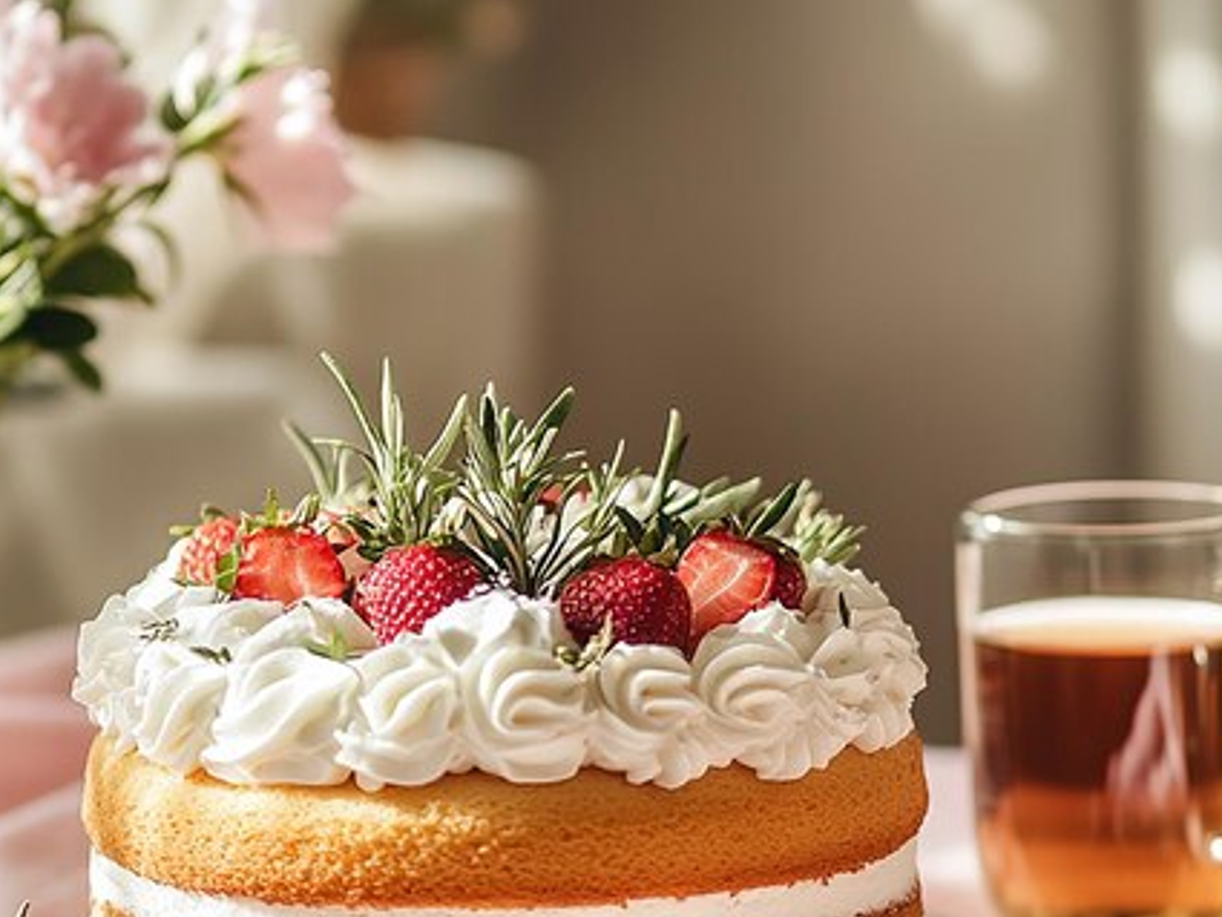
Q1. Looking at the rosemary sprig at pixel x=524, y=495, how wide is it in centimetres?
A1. about 3.0 centimeters

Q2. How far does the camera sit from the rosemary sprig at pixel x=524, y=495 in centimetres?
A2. about 103.5 centimeters

